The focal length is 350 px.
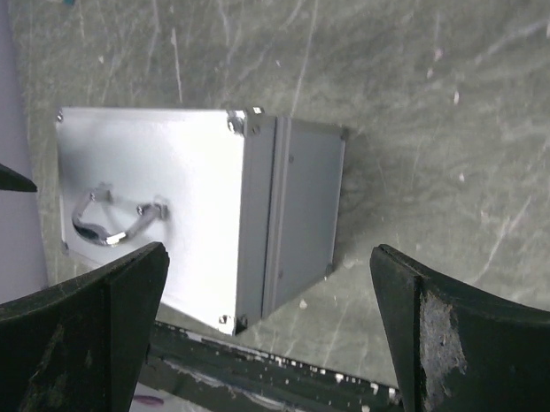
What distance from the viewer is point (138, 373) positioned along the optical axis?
0.116 meters

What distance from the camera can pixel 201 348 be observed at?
0.516 meters

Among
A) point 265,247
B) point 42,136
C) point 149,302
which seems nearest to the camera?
point 149,302

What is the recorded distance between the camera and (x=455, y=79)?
28.7cm

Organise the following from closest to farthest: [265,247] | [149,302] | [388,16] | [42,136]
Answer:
1. [149,302]
2. [265,247]
3. [388,16]
4. [42,136]

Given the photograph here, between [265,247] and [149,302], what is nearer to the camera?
[149,302]

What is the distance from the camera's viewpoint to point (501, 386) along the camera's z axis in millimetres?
66

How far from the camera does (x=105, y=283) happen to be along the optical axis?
0.312 feet

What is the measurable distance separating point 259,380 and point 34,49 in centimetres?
74.7

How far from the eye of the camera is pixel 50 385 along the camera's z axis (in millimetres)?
73

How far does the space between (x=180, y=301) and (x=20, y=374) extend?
0.215 meters

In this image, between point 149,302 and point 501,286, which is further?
point 501,286

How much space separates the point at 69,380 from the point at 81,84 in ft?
2.169

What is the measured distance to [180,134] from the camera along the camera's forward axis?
25.3 cm

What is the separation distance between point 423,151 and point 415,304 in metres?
0.239

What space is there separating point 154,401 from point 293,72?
1.914ft

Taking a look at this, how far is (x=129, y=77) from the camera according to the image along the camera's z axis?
53.4 centimetres

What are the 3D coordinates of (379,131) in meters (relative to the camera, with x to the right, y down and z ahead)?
(0.099, -0.071, 0.329)

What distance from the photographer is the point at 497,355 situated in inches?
2.56

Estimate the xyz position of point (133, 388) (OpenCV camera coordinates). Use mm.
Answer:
(-47, 60, 115)

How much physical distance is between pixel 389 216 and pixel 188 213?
0.190 metres

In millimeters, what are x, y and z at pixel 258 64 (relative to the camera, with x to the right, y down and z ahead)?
(-19, -161, 397)

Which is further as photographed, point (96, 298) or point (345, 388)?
point (345, 388)
